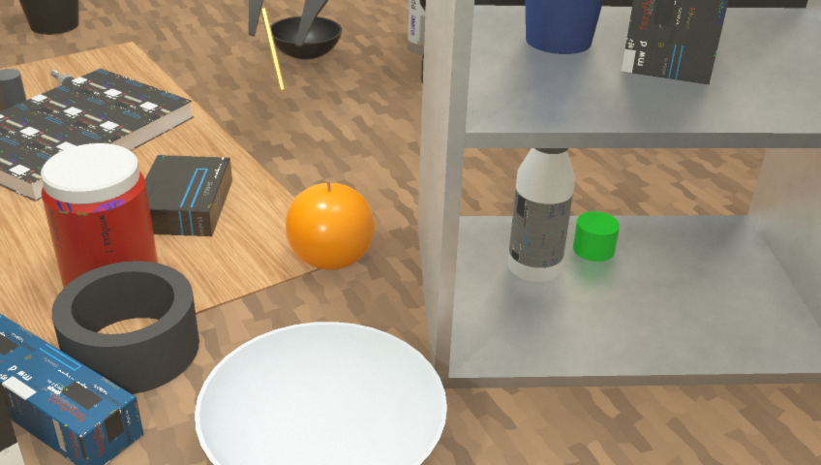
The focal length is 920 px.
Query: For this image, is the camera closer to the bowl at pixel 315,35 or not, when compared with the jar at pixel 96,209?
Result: no
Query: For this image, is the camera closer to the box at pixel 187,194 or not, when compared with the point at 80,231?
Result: no
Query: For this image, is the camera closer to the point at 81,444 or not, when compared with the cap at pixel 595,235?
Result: yes
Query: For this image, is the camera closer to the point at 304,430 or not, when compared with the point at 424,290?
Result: yes
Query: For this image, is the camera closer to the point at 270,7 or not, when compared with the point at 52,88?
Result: no
